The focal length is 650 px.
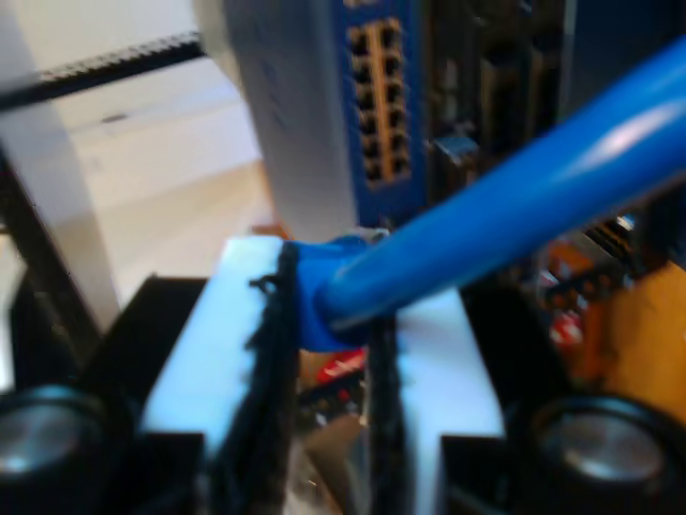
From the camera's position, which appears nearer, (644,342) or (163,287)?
(163,287)

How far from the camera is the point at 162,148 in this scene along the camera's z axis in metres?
2.310

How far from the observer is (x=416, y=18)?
0.313m

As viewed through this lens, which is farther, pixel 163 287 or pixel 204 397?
pixel 163 287

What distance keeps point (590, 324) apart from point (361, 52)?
175.2cm

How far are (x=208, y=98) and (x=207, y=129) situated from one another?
108mm

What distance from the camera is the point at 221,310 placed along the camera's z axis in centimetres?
8.6

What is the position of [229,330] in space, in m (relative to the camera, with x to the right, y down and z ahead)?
(-0.015, 0.009, 0.082)

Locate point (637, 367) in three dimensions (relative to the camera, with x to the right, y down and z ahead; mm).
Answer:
(834, 327, 1916)

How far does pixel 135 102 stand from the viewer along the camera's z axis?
2.276 meters

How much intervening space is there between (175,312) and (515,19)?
0.266 m

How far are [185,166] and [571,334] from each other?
55.45 inches

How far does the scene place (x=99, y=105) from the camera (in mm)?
2254

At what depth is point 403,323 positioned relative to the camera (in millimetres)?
83

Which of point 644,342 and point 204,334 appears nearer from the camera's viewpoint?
point 204,334

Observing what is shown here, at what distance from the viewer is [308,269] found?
0.098 m

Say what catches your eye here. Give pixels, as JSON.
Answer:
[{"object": "blue switch", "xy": [375, 102]}, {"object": "cable", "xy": [504, 215]}]

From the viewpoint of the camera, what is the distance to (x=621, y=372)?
6.539 ft
